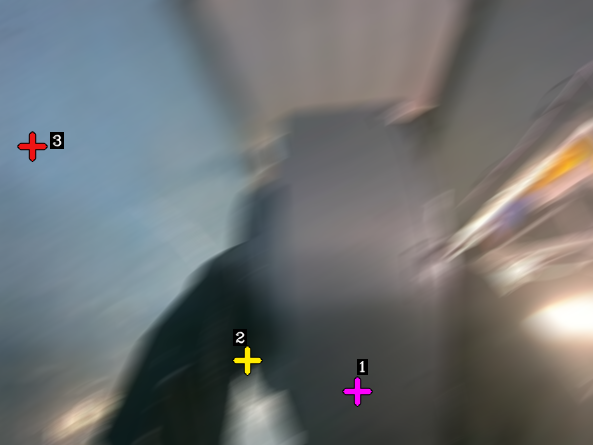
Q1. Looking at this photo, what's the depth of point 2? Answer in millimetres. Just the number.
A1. 78

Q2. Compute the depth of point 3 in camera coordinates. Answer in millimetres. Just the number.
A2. 144

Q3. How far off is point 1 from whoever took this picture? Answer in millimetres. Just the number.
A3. 67

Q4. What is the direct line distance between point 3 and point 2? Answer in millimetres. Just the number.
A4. 132

